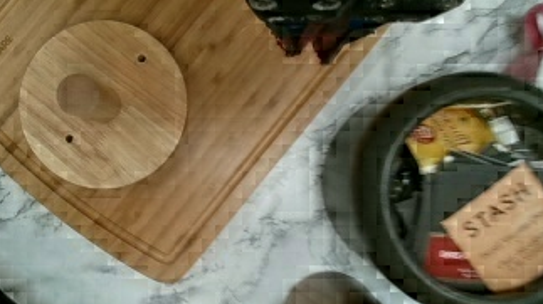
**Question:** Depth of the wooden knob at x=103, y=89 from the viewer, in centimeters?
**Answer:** Approx. 38.9 centimeters

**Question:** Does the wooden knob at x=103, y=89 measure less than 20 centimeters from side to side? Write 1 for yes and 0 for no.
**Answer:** 1

